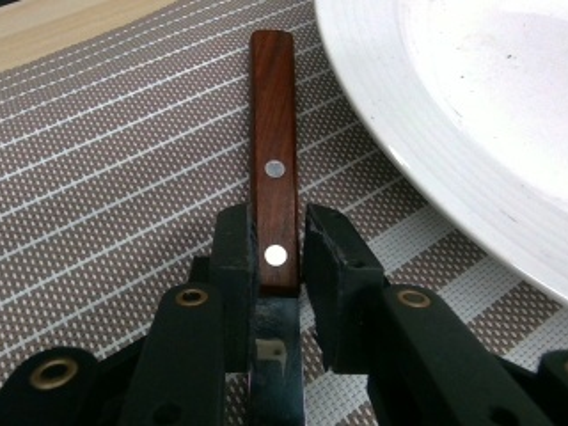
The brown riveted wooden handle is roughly 1.1 centimetres across.
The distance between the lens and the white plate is 13.7 centimetres.
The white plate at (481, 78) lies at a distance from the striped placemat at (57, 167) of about 14.9 centimetres.
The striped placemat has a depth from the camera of 12.3 centimetres.
